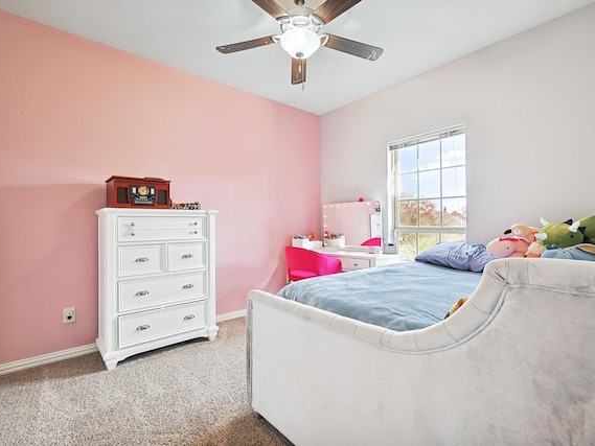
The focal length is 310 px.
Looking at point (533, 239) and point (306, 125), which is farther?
point (306, 125)

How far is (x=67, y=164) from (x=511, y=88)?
3.67 meters

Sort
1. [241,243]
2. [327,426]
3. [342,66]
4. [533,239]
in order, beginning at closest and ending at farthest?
[327,426] < [533,239] < [342,66] < [241,243]

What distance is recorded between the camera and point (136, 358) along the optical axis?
7.84 ft

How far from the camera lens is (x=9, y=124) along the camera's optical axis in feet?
7.44

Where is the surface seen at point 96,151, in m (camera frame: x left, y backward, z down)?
(1.69, -2.61, -0.60)

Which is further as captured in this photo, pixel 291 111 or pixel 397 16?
pixel 291 111

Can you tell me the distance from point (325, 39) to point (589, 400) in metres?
2.15

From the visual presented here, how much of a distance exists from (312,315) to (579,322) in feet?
2.73

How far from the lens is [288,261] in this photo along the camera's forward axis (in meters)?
3.26

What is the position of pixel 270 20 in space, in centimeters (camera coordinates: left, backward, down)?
(20, -230, -152)

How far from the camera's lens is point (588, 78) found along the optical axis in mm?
2126

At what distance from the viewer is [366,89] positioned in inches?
136

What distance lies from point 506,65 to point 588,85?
61 cm

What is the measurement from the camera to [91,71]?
8.49 feet

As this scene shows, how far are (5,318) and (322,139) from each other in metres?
3.70

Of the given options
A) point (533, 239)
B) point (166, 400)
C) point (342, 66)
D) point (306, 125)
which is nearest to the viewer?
point (166, 400)

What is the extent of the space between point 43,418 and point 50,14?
269 cm

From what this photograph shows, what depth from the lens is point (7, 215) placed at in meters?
2.25

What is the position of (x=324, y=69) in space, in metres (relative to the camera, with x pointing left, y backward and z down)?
(-0.27, -3.01, -1.51)

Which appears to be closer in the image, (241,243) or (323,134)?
(241,243)

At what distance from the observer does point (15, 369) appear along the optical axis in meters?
2.24

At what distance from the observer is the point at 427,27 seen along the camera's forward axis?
2366mm
